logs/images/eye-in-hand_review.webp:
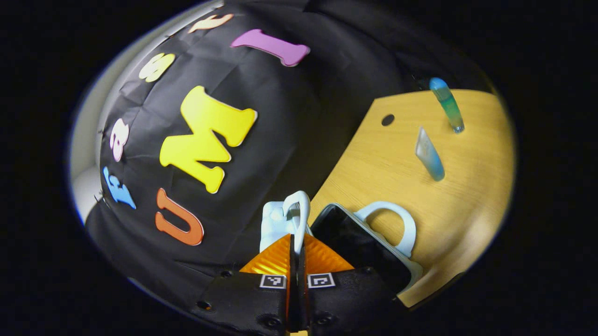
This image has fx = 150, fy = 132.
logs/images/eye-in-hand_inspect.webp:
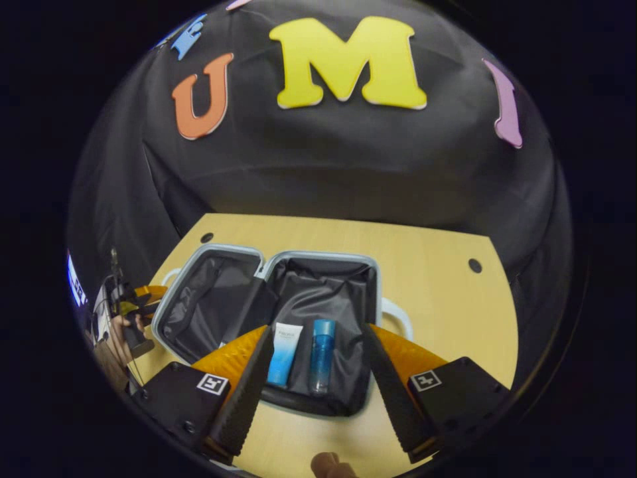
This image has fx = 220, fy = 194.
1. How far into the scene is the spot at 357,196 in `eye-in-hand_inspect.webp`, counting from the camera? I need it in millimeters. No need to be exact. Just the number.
602
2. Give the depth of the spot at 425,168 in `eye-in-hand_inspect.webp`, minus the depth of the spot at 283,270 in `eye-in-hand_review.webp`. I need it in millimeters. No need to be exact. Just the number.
436
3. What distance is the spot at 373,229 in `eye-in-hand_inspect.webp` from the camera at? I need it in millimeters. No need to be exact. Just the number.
618
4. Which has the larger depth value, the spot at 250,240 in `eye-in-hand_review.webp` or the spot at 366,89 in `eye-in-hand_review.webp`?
spot at 250,240 in `eye-in-hand_review.webp`
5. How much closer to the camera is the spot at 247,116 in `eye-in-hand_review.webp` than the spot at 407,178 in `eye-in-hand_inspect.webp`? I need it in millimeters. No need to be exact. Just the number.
132
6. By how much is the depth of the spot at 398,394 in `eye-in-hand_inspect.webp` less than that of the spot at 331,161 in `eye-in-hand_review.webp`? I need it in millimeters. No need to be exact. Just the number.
435
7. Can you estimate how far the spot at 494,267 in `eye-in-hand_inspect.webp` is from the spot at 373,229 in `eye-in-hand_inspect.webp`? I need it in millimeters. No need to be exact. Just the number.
378
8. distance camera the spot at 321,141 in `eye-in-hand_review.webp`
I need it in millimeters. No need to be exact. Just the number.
475
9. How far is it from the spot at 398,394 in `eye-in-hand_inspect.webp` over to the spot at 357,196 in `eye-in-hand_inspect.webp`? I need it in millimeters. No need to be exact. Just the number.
579
